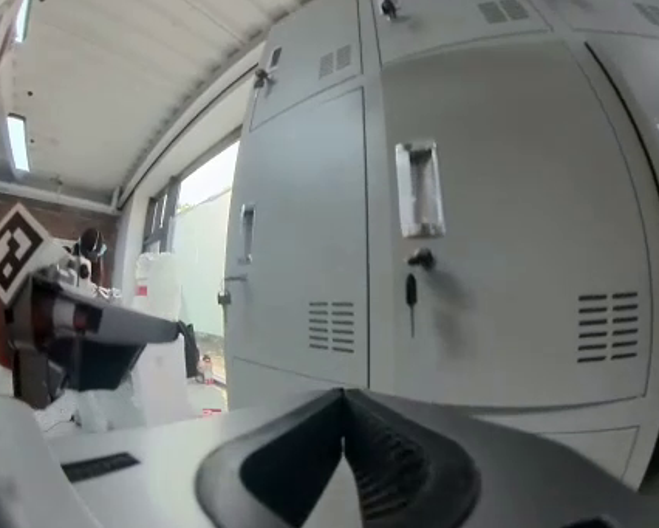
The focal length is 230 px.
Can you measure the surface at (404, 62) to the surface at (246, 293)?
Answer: Looks like 0.43 m.
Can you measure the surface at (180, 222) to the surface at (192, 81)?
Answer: Looks like 1.47 m.
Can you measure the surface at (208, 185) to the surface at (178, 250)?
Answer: Looks like 0.79 m.
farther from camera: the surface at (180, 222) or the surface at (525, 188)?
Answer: The surface at (180, 222) is more distant.
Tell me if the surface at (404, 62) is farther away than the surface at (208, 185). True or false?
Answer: false
